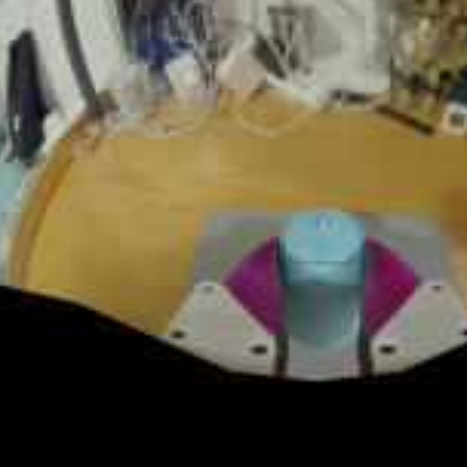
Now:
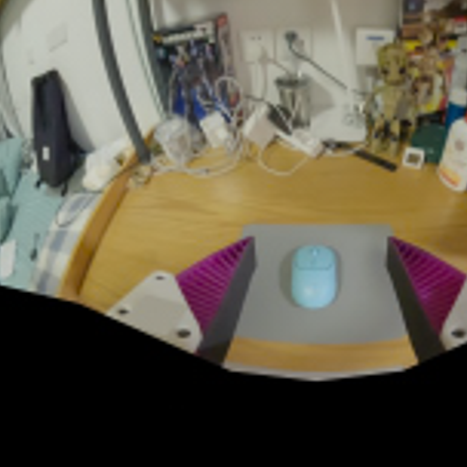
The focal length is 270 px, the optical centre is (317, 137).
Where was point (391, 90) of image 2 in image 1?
[427, 26]
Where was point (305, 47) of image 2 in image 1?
out of view
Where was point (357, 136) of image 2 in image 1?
[378, 86]
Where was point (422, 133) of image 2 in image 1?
[460, 90]
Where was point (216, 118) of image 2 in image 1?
[186, 60]
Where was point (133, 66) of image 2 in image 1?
[99, 7]
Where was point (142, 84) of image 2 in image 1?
[108, 28]
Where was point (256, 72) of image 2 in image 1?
[243, 2]
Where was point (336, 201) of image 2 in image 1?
[353, 176]
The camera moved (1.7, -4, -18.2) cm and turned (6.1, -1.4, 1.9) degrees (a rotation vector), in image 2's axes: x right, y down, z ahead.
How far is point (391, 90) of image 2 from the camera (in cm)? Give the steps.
Match in image 1: (427, 26)
Lens distortion: too large to triangulate
Depth ~ 58.4 cm
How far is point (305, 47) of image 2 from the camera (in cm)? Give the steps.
Match in image 1: out of view, so can't triangulate
Depth ~ 64.4 cm
